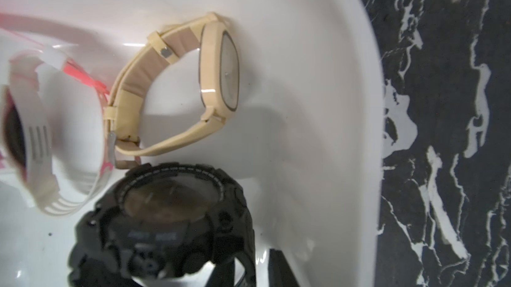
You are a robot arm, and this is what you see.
How far in the gripper's pointing direction does the white-and-pink watch located at (28, 153) lie beyond the fingertips? Answer in cm. Answer in a sentence. -> The approach depth from the fingertips to the white-and-pink watch located at (28, 153) is about 1.6 cm.
How far in the gripper's pointing direction does the beige watch located at (218, 70) lie beyond the fingertips? Answer in cm. Answer in a sentence. -> The approach depth from the fingertips to the beige watch located at (218, 70) is about 2.0 cm.
Should the gripper go up or down in the onboard camera view so it's aimed squarely at the white-and-pink watch located at (28, 153)? Answer in a sentence. -> Pointing the TCP at the white-and-pink watch located at (28, 153) means moving it in the image up.
How far must the arm move sideways so the gripper is aligned with the white-and-pink watch located at (28, 153)? Answer in cm. Answer in a sentence. -> For the fingers to line up with the white-and-pink watch located at (28, 153), the hand should shift 10.3 cm to the left.
Give the two-axis move, ignoring depth, that centers the gripper on the beige watch located at (218, 70). Answer in cm. Answer in a sentence. -> Centering the claw on the beige watch located at (218, 70) means moving it 1.8 cm to the left and 7.5 cm up.
